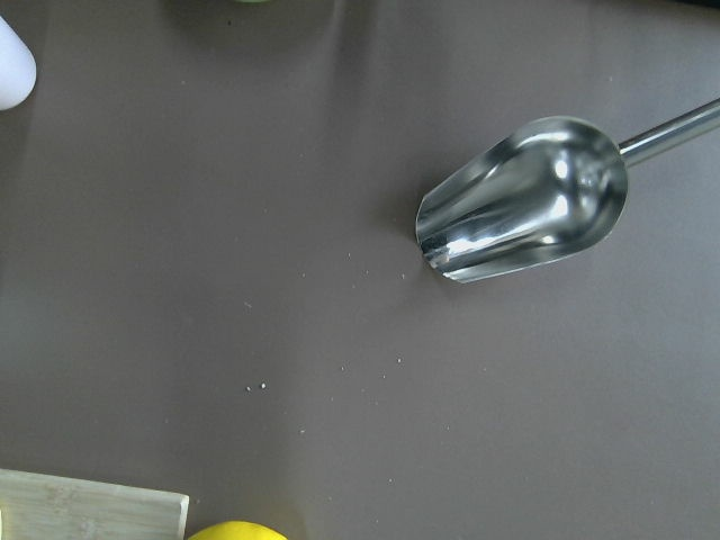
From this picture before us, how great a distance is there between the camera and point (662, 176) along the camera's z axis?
0.41 m

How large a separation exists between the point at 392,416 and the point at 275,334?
10.7cm

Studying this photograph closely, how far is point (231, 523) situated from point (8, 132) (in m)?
0.33

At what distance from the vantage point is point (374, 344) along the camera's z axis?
0.39m

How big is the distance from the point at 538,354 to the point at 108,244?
336 millimetres

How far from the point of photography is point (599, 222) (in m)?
0.37

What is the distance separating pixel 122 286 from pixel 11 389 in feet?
0.36

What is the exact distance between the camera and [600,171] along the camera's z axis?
1.215ft

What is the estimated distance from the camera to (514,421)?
395mm

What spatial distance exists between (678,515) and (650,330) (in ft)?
0.47

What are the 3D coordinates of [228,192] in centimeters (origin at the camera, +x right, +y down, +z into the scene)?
(-10.1, -5.7, 39.5)

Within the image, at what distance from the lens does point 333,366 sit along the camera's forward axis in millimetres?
391

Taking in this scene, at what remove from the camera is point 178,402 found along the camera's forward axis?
1.262 feet

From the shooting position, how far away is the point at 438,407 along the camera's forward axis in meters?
0.39

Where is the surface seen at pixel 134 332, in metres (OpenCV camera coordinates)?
(-0.168, 0.048, 0.386)

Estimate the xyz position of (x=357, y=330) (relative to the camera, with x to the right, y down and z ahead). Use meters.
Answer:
(-0.003, 0.047, 0.393)

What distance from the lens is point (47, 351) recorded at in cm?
38.3

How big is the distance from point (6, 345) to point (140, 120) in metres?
0.19
